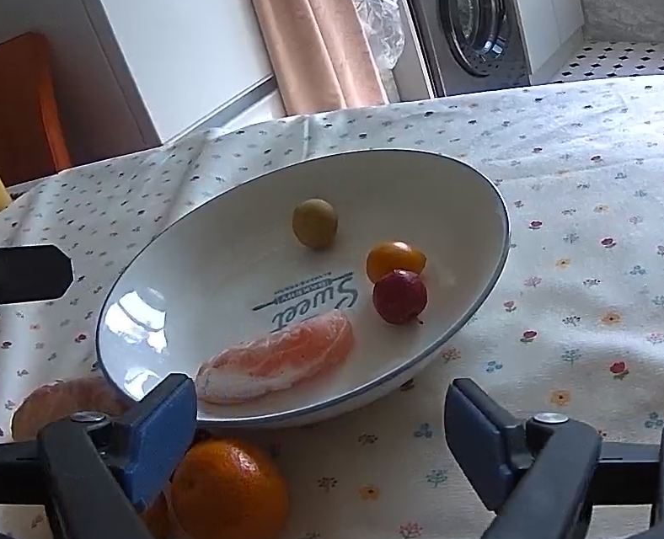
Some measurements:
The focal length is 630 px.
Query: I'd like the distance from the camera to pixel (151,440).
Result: 10.5 centimetres
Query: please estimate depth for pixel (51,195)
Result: 61.0 centimetres
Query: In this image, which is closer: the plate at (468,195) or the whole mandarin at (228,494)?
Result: the whole mandarin
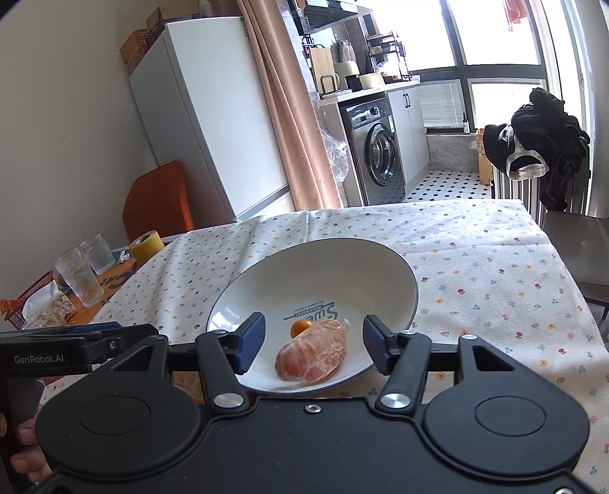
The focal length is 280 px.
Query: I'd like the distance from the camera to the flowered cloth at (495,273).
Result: 25.8 centimetres
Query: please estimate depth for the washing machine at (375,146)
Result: 174.5 centimetres
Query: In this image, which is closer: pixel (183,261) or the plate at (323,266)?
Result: the plate at (323,266)
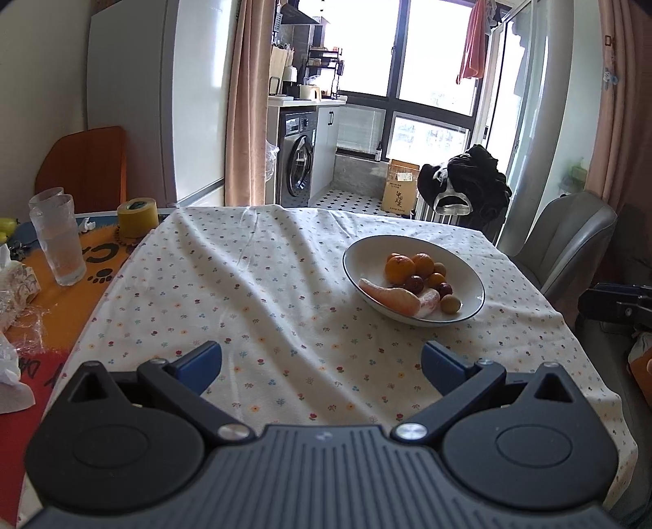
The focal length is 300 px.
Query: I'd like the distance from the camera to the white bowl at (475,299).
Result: 37.9 centimetres
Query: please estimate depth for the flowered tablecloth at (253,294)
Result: 36.9 centimetres
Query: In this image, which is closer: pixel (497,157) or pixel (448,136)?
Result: pixel (497,157)
